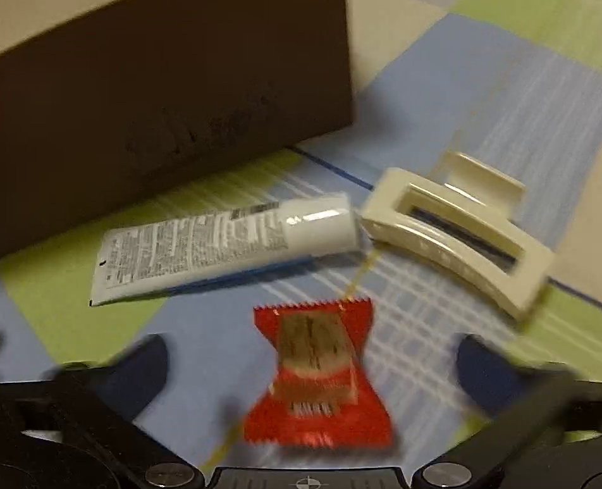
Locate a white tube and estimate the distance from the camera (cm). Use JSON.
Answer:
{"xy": [227, 247], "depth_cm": 21.1}

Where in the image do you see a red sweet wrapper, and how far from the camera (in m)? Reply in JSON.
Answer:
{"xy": [319, 373], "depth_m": 0.165}

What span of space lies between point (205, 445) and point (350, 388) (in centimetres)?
7.0

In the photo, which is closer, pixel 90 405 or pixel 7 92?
pixel 90 405

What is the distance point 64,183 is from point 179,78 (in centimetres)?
8.4

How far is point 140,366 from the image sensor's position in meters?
0.11

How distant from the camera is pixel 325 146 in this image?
0.850 ft

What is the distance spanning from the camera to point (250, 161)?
0.856 ft

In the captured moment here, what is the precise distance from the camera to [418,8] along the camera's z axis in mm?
318

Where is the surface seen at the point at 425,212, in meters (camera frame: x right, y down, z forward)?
(0.056, -0.014, 0.207)

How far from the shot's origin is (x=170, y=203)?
0.831 ft

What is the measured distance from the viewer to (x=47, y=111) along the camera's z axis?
185 mm

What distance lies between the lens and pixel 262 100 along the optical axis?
0.23m

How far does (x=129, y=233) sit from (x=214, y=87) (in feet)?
0.29

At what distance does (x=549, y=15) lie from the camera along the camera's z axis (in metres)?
0.30

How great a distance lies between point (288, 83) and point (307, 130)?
0.121 ft

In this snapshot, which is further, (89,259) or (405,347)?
(89,259)

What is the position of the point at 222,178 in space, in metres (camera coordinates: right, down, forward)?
(-0.043, -0.036, 0.258)

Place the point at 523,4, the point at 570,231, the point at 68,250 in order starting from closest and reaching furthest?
the point at 570,231 → the point at 68,250 → the point at 523,4
